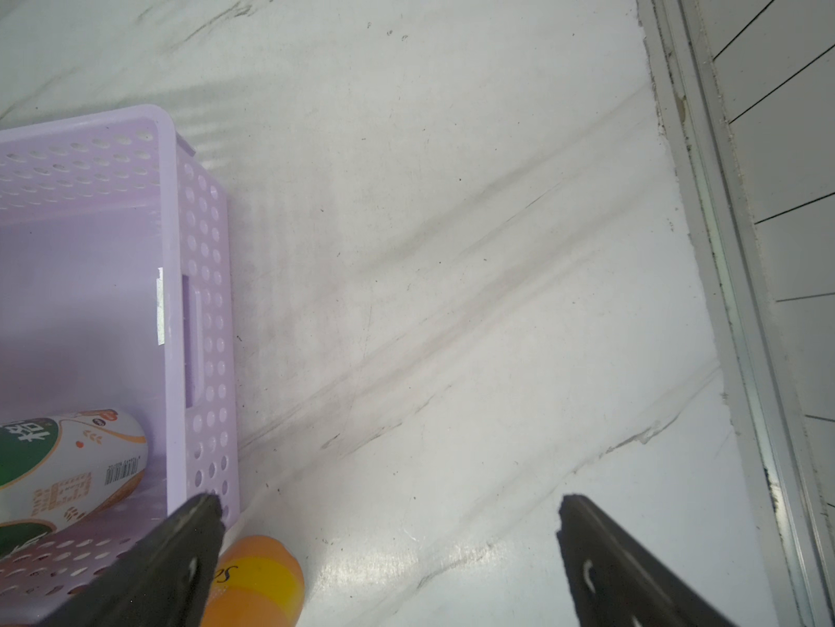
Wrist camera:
Right now, the basket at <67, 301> is 33 centimeters from the gripper tips.
Along the gripper's pointing direction, the orange can at <259, 589> lies ahead of the fingertips by 5 centimeters.
To bring the tool in line with the orange can at <259, 589>, nudge it left.
